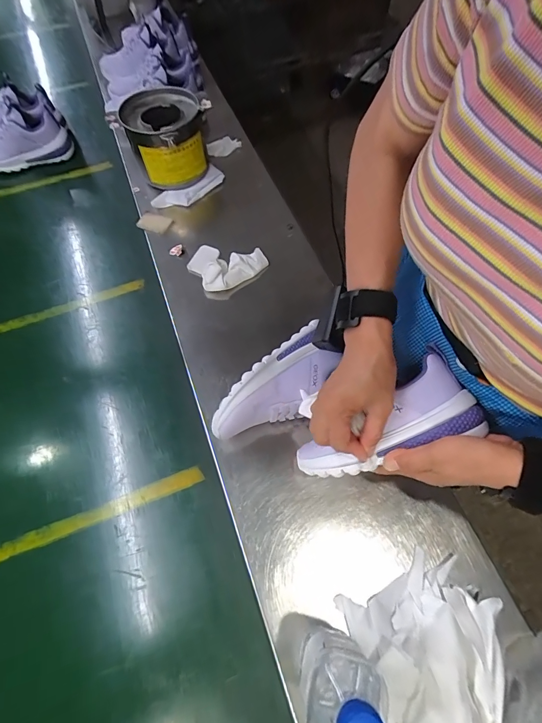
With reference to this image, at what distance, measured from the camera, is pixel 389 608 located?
0.385 meters

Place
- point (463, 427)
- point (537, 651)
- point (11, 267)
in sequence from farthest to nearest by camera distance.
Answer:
point (11, 267) > point (537, 651) > point (463, 427)

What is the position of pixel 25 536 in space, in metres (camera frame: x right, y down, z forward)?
(-0.312, 0.222, 0.446)

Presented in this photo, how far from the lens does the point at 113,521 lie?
452 mm

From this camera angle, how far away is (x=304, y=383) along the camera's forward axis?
0.436m

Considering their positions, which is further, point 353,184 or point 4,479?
point 4,479

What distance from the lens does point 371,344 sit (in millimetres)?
318

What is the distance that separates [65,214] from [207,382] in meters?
0.483

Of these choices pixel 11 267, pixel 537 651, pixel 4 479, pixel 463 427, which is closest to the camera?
pixel 463 427

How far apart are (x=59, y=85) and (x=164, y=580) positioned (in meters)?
1.149

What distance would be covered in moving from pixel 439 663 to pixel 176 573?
0.294 m

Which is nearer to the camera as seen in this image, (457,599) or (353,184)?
(353,184)

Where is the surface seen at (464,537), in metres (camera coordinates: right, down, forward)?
(0.232, 0.211, 0.421)

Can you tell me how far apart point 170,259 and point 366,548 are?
0.529 metres

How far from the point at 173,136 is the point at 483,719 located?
0.840 m

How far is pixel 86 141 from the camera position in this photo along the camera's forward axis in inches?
30.76

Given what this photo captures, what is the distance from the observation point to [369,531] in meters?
0.428

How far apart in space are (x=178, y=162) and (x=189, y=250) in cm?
16.8

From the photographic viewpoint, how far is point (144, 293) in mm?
639

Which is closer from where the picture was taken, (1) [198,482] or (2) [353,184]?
(2) [353,184]

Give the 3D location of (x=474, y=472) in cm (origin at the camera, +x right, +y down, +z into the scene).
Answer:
(16.6, 9.0, 28.6)

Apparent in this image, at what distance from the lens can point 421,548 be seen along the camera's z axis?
41.2 centimetres

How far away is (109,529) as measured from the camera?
44.9cm
